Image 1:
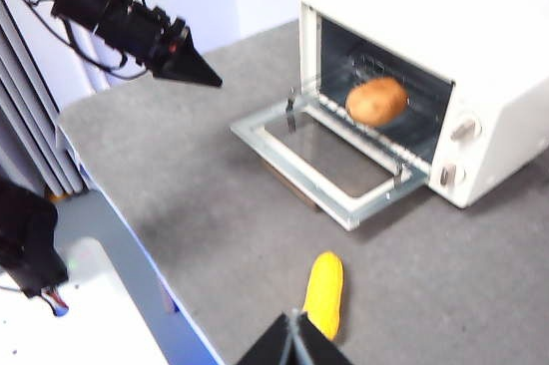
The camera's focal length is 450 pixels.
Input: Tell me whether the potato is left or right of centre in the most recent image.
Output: Right.
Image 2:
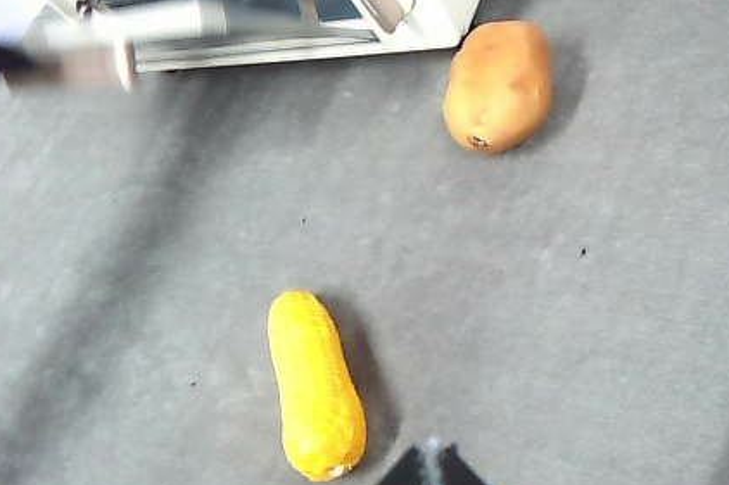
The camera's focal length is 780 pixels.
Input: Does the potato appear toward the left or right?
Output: Right.
